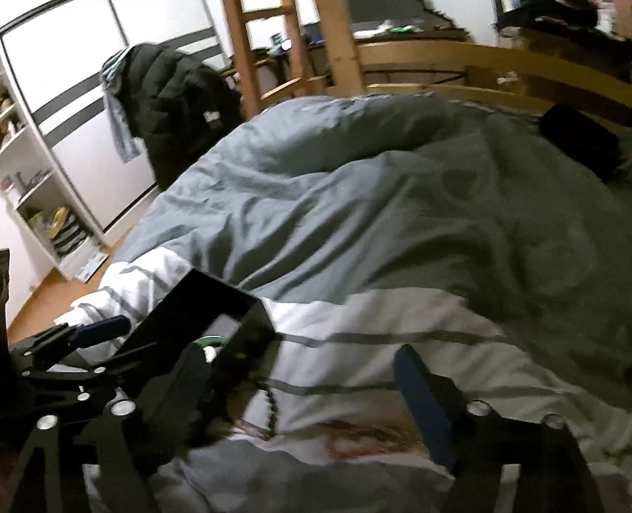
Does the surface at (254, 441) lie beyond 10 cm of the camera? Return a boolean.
True
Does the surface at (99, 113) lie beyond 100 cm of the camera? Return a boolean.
True
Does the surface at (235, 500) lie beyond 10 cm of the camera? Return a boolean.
True
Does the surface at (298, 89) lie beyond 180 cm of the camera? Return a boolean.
False
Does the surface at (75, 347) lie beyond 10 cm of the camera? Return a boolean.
True
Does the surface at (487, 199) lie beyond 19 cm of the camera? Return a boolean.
True
